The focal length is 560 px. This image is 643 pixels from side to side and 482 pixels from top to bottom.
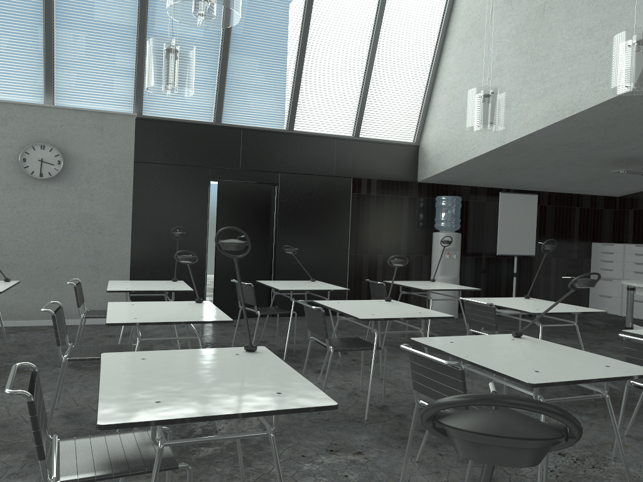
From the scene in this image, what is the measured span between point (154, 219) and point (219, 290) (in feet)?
3.94

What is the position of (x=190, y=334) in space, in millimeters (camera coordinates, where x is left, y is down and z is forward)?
(1450, 1040, 6169)

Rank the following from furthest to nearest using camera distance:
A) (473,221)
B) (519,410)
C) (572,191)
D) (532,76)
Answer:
(572,191) > (473,221) > (532,76) > (519,410)

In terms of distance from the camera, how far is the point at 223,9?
2977mm

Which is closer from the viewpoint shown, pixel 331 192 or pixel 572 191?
pixel 331 192

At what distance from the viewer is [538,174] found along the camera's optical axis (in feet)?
26.3

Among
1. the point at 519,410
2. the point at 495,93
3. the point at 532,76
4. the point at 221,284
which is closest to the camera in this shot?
the point at 519,410

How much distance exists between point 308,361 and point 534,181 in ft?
16.8

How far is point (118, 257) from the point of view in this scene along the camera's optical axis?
6662 mm

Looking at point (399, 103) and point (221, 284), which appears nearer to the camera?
point (221, 284)

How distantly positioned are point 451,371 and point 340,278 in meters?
5.69

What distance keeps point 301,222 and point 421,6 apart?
3381 millimetres

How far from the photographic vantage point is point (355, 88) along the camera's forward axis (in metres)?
7.74

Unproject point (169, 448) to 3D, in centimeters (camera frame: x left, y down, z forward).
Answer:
(54, 74, 198)

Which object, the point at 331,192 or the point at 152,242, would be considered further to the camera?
the point at 331,192

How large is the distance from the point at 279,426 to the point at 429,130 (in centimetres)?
573

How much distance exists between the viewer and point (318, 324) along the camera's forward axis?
3761 mm

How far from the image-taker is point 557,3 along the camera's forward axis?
5.88 metres

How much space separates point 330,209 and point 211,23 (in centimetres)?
497

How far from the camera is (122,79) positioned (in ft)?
22.2

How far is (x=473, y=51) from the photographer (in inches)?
284

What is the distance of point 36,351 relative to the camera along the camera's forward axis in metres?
5.14

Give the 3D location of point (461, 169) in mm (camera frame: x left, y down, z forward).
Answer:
(-1910, -983, 7613)
